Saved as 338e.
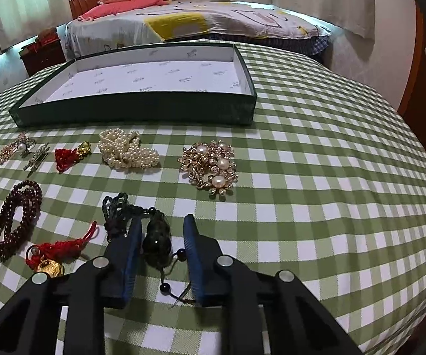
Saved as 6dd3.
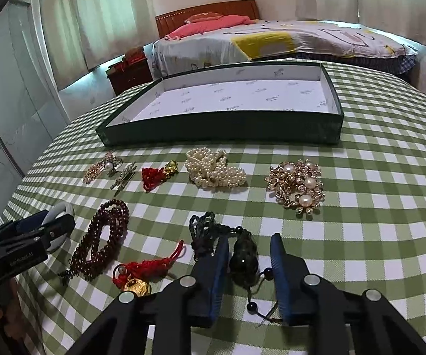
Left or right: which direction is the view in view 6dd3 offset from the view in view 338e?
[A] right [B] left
[B] left
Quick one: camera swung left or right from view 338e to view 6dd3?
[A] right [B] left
[B] left
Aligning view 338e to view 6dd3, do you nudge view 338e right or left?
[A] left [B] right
[B] right
